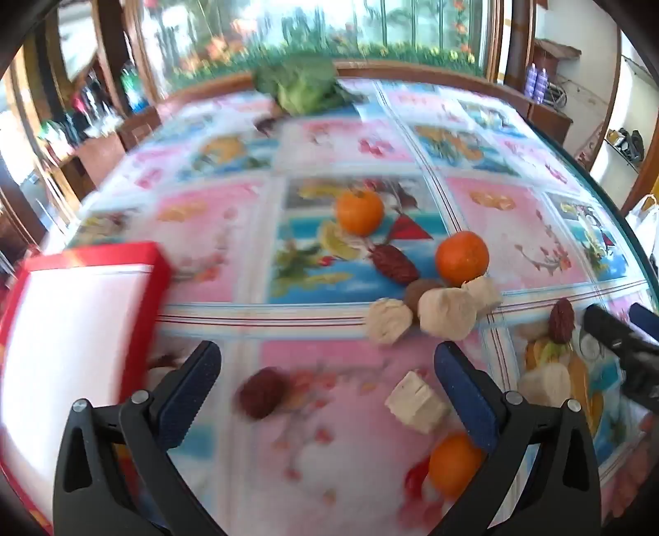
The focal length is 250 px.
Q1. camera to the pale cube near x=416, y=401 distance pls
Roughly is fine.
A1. About 10 cm.

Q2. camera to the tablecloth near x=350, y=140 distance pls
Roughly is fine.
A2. About 25 cm.

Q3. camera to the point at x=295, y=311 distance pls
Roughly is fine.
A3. About 13 cm.

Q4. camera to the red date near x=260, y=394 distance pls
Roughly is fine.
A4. About 10 cm.

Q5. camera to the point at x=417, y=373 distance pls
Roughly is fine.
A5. About 11 cm.

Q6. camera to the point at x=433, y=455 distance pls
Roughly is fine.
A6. About 8 cm.

